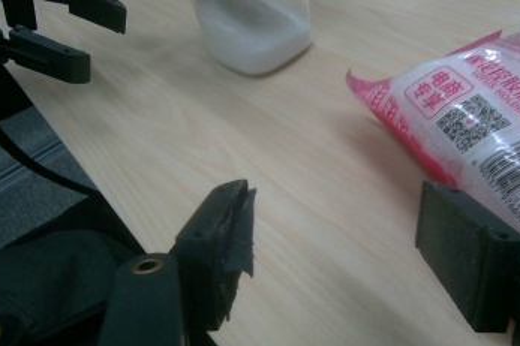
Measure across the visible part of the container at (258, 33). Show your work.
Physical size ≈ 7.9 cm
Edge pixels: (206, 38), (310, 38)
Size in pixels = 310 - 206 = 104 px
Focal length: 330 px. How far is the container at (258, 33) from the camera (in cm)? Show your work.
Distance = focal length · physical size / size in pixels = 330 · 7.9 / 104 = 25.1 cm
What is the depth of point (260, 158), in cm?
19.7
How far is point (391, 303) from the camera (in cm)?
13.7
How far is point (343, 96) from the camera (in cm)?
22.0
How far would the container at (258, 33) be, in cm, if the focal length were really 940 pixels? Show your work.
Distance = focal length · physical size / size in pixels = 940 · 7.9 / 104 = 71.4 cm
